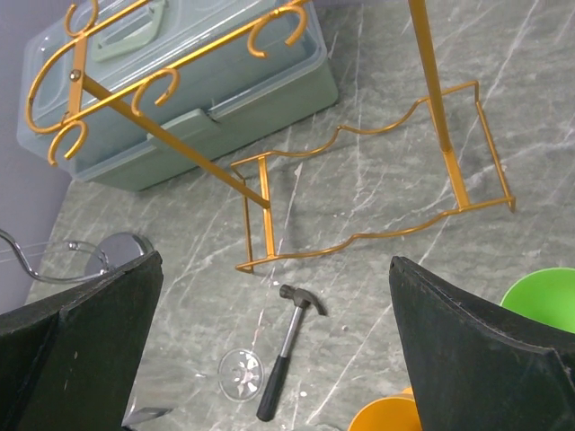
- If the green cup near (562, 296) were perfectly sharp in this shot, would any blur on the black-handled hammer near (304, 298) come from it being in front of the focus or behind the focus?
= behind the focus
- Flicking between left and right images of a stereo camera here, which would appear to jump more: the black-handled hammer near (304, 298) or the green cup near (562, 296)?
= the green cup
- Explaining to a person looking back at the camera: is the black-handled hammer near (304, 298) on their right or left relative to the green cup near (562, 296)?
= right
- Someone directly behind the camera, looking where it looks, wants to face the green cup near (562, 296). Should they turn right or left?
= right
